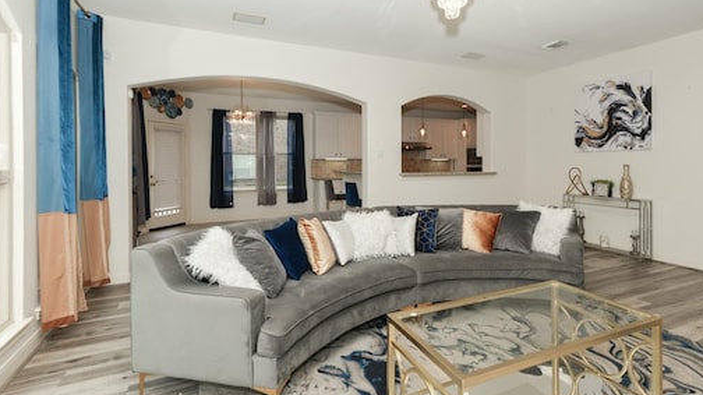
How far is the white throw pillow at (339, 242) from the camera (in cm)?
299.0
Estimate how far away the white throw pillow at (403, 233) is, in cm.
329.8
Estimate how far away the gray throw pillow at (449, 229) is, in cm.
357.3
